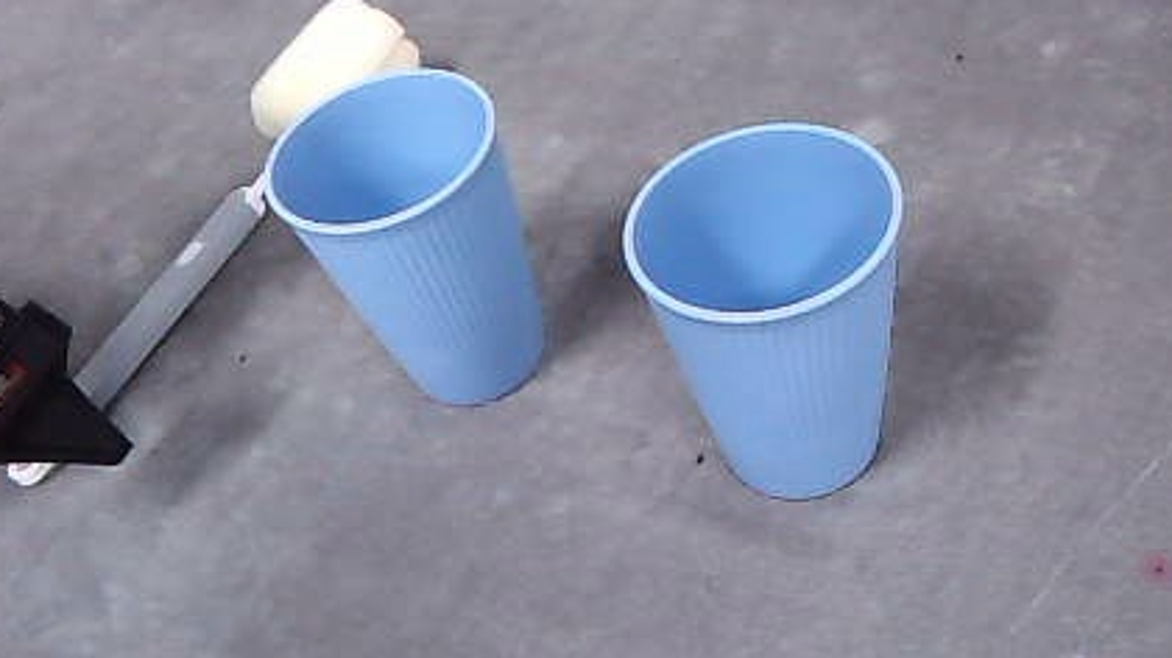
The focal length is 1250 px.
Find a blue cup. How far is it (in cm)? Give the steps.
Pixel: (386, 177)
Opposite edges: (363, 83), (442, 399)
Span in pixels = √((442 − 363)² + (399 − 83)²) = 326 px
Real span ≈ 11.8 cm
Distance from the camera = focal length × real span / span in pixels = 1250 × 11.8 / 326 = 45.2 cm
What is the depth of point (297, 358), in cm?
52.9
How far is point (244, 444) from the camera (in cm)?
50.7
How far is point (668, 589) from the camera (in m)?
0.42
